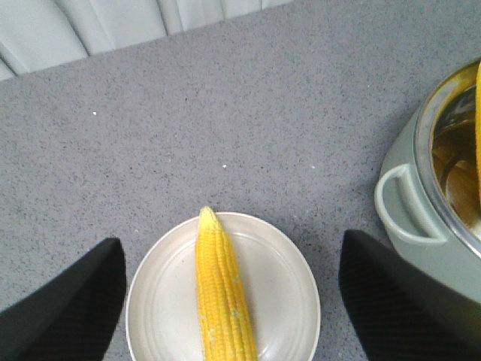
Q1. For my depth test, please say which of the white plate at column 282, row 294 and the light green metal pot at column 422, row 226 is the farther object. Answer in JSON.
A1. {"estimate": "white plate"}

